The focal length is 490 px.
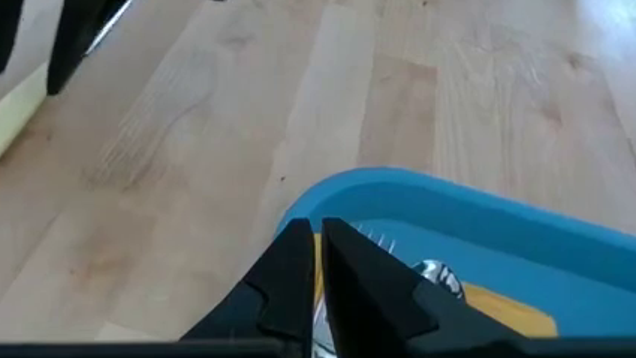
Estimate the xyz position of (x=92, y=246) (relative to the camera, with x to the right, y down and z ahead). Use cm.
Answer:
(-11.0, 3.3, 22.7)

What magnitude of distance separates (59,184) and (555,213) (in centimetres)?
26.9

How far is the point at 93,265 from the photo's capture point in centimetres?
22.2

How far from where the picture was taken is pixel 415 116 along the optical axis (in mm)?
339

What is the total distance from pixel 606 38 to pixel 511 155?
218 mm

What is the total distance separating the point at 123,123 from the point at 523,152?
26.0 centimetres

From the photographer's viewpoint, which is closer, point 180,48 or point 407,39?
point 180,48

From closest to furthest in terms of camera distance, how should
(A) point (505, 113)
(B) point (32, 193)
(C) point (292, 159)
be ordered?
(B) point (32, 193) → (C) point (292, 159) → (A) point (505, 113)

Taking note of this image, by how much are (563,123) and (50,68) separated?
1.124 feet

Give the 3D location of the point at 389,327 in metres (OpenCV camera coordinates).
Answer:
(0.009, 0.019, 0.065)

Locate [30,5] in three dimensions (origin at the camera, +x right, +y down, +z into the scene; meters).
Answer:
(-0.211, -0.127, 0.327)

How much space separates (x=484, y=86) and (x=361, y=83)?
0.322 feet

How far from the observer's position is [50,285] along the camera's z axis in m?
0.212

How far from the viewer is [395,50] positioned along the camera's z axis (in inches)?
15.00

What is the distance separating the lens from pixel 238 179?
0.272 m

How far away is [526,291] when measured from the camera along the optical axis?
26.8 centimetres

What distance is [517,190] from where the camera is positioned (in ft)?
1.030

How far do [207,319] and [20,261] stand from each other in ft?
0.645

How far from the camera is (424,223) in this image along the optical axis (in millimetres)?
278

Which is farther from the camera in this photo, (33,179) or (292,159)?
(292,159)

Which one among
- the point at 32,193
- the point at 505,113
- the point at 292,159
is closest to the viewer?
the point at 32,193

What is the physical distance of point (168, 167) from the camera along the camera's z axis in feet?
0.874

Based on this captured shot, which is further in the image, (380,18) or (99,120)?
(380,18)
